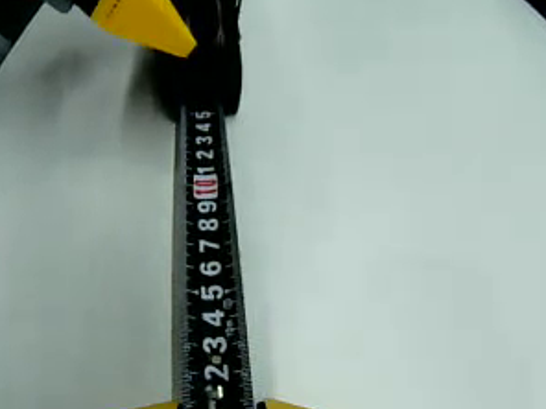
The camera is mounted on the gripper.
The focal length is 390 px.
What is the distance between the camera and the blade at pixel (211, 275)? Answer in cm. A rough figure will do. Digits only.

13

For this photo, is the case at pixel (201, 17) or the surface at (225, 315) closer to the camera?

surface at (225, 315)

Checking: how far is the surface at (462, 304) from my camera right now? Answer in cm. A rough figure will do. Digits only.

15

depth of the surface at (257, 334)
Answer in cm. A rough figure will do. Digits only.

15

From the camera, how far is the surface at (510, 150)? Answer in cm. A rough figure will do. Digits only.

21

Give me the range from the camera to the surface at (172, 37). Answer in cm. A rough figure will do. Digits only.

16

